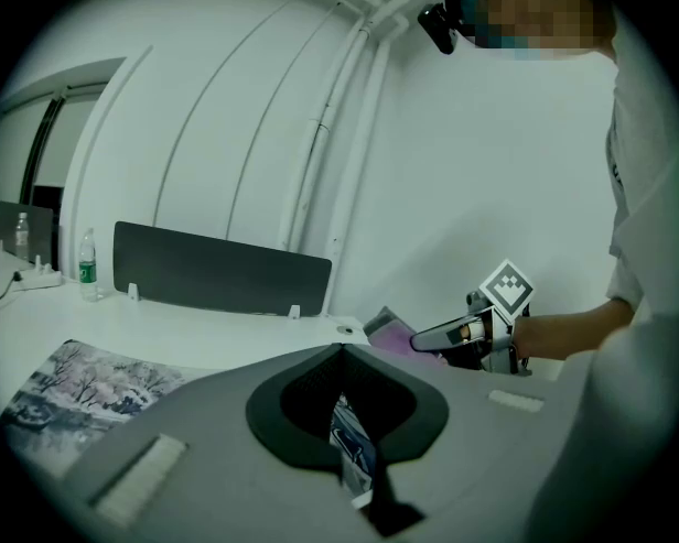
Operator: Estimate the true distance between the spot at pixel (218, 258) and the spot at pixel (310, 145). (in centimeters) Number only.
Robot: 53.5
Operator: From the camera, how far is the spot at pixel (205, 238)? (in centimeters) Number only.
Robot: 42.8
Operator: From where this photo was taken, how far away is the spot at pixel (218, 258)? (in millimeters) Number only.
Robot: 461
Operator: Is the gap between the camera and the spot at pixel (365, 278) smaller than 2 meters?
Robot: yes
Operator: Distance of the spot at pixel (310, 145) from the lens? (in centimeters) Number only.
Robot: 54.9
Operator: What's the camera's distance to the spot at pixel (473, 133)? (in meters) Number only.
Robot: 0.415
